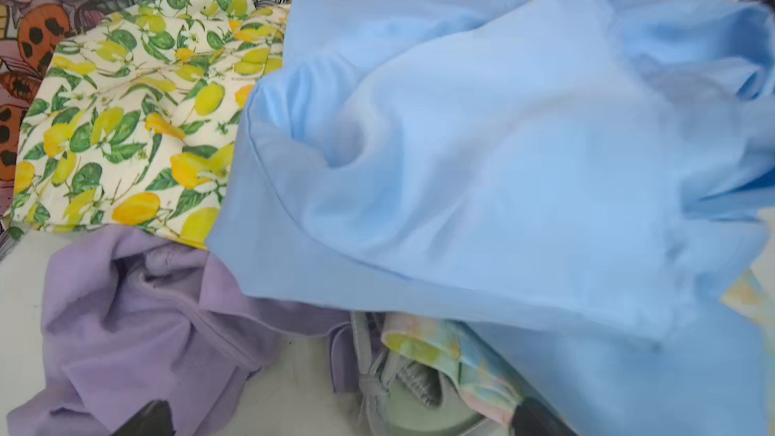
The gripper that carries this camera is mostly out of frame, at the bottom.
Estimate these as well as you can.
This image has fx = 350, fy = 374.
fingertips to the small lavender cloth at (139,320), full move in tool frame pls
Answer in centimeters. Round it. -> 10 cm to the left, then 3 cm down, then 7 cm forward
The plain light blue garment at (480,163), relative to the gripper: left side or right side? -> right
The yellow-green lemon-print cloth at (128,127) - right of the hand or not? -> no
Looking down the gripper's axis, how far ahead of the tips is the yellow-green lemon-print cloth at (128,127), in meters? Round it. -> roughly 0.14 m
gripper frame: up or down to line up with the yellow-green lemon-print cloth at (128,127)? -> up
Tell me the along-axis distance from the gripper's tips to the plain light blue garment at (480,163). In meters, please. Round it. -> roughly 0.05 m
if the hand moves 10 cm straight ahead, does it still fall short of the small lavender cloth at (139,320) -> no
